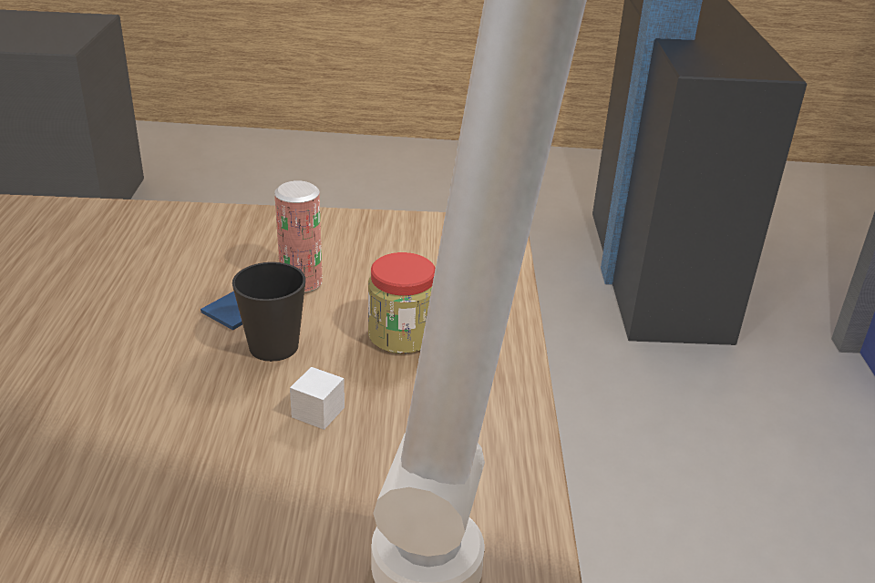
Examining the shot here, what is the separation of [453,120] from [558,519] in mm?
2796

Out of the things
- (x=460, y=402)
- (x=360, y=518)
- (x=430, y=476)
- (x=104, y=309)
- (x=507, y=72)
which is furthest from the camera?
(x=104, y=309)

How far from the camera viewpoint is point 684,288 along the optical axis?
7.698 feet

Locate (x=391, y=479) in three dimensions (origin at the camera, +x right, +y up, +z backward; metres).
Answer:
(-0.036, -0.145, -0.699)

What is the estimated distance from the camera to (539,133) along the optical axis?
1.736 feet

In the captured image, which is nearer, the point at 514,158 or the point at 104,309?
the point at 514,158

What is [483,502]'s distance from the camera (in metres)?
0.848

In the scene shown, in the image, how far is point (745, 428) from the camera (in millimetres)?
2160

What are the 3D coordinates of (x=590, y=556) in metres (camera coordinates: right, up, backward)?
(0.306, -0.530, -1.814)

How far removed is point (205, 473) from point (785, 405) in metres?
1.751

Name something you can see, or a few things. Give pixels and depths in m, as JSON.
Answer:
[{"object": "can", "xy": [300, 230], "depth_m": 1.082}, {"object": "block", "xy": [317, 397], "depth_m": 0.905}]

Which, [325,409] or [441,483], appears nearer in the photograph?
[441,483]

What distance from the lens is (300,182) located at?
1096 mm

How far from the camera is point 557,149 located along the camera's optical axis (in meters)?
3.496

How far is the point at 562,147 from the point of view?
3.520m

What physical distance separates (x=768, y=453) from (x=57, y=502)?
1.693 metres

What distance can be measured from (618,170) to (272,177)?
4.175ft

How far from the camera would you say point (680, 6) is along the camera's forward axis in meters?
2.236
